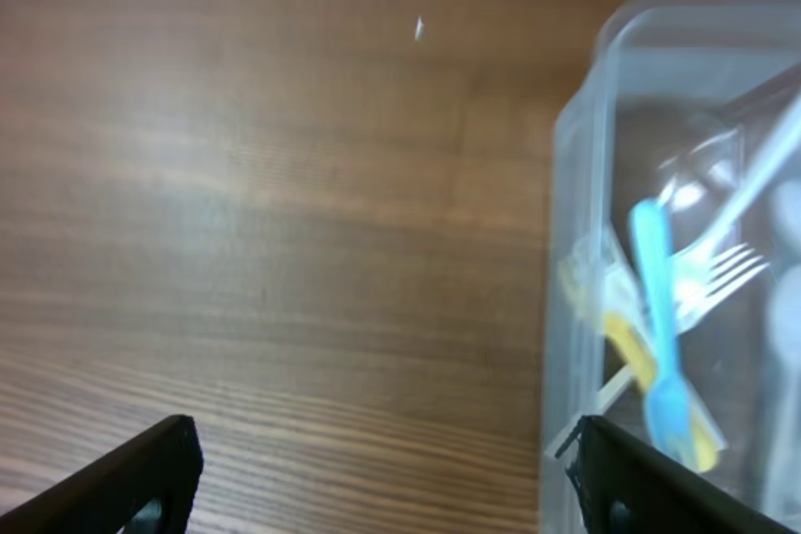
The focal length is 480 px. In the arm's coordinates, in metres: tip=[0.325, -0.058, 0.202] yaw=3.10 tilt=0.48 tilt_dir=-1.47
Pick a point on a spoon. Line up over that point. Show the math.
Spoon: at (797, 310)
Where the gripper would land: (414, 328)
Gap right in the picture: about 0.234 m
Gap up in the picture: about 0.014 m
Picture right, in the arm's axes = (cos(yaw), sin(yaw)) = (cos(3.10), sin(3.10)) = (-0.999, 0.042)
Picture up, in the arm's axes = (-sin(yaw), cos(yaw)) = (-0.042, -0.999)
Move = gap right * picture right + gap up * picture up = 0.234 * (-0.999, 0.042) + 0.014 * (-0.042, -0.999) = (-0.234, -0.004) m
New position = tip + move = (0.325, -0.058) + (-0.234, -0.004) = (0.091, -0.062) m
Distance to move = sqrt((-0.234)^2 + (-0.004)^2) = 0.234 m
Lined up to begin with (within 0.02 m)? 0.234 >= 0.02, so no
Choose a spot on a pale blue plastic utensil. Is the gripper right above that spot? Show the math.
Pale blue plastic utensil: at (668, 398)
Where the gripper would land: (414, 328)
Gap right in the picture: about 0.155 m
Gap up in the picture: about -0.040 m
Picture right, in the arm's axes = (cos(yaw), sin(yaw)) = (cos(3.10), sin(3.10)) = (-0.999, 0.042)
Picture up, in the arm's axes = (-sin(yaw), cos(yaw)) = (-0.042, -0.999)
Move = gap right * picture right + gap up * picture up = 0.155 * (-0.999, 0.042) + (-0.040) * (-0.042, -0.999) = (-0.153, 0.046) m
New position = tip + move = (0.325, -0.058) + (-0.153, 0.046) = (0.172, -0.012) m
Distance to move = sqrt((-0.153)^2 + 0.046^2) = 0.160 m
Lined up (within 0.02 m)? 0.160 >= 0.02, so no
